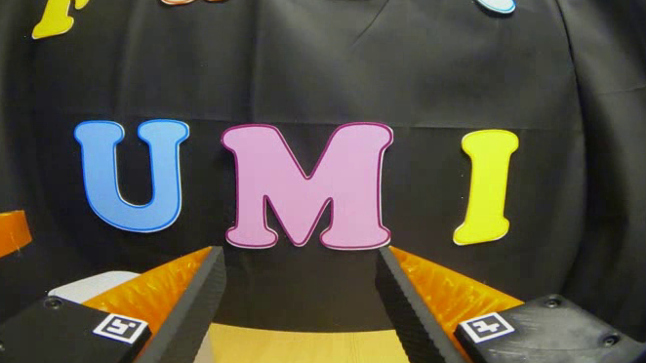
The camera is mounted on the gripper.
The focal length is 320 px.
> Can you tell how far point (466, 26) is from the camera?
I'd say 629 mm.
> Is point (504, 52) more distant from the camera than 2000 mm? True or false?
False
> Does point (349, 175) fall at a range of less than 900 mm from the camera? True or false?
True
